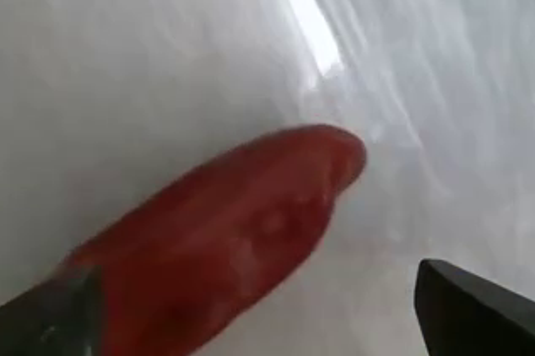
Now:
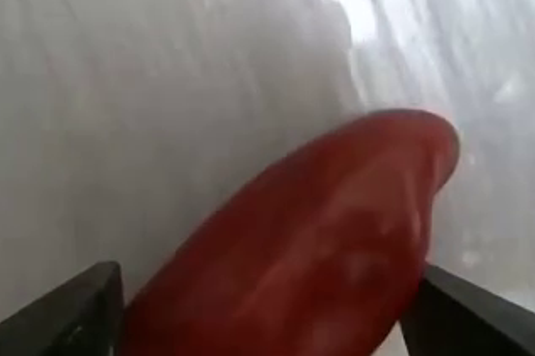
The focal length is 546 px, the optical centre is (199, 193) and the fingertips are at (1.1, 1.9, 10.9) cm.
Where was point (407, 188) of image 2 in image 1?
[324, 178]
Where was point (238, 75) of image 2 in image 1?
[198, 92]
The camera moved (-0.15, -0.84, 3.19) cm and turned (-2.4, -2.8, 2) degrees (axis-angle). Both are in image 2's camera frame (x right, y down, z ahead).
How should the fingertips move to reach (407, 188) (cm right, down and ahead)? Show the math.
Same point in image 1: (324, 178)
Lens distortion: small
With the camera's turn undone = (324, 178) rotated by (2.4, 2.8, -2) degrees = (352, 150)
Parallax in x = 352 - 407 = -55 px
Pixels from centre = 352 - 199 = 153 px
Depth = (focal length * move right - pixels from centre * move ahead) / parallax = (546 * (-0.15) - 153 * 3.19) / (-55) = (-81.9 - 488.07) / (-55) = -569.97 / (-55) = 10.4 cm
Right of the camera = (x - centre x) * depth / focal length = (407 - 199) * 10.4 / 546 = 4.0 cm
Down from the camera = (y - centre y) * depth / focal length = (188 - 193) * 10.4 / 546 = -0.1 cm
Offset = (right, down, depth) - fingertips = (4.0, -0.1, 10.4) - (1.1, 1.9, 10.9) = (2.9, -2.0, -0.5) cm
If I closed now, would that point be between the fingertips? no
